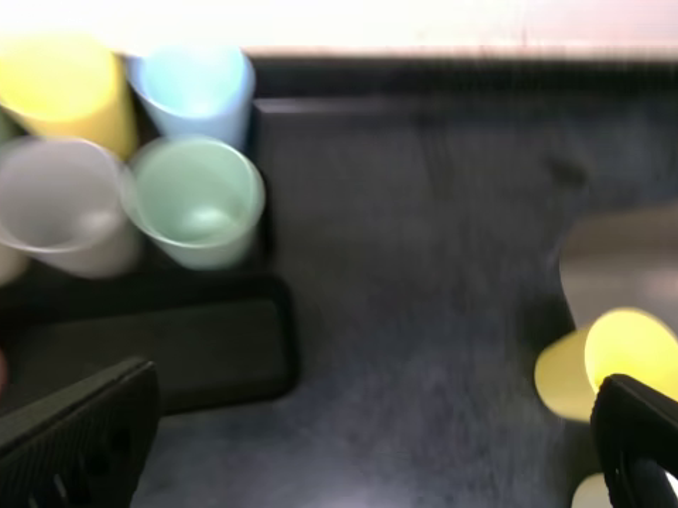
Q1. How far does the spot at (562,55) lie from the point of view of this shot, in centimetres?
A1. 43.7 centimeters

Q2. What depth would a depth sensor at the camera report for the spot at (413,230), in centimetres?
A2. 39.9 centimeters

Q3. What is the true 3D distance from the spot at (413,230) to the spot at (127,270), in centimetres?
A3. 22.9 centimeters

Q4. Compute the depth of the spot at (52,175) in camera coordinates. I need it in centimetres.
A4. 28.7 centimeters

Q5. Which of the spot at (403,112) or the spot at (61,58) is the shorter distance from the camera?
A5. the spot at (61,58)

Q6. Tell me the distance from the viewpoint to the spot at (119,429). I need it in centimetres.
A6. 8.4 centimeters

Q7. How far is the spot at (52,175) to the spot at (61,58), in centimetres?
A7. 8.6 centimeters

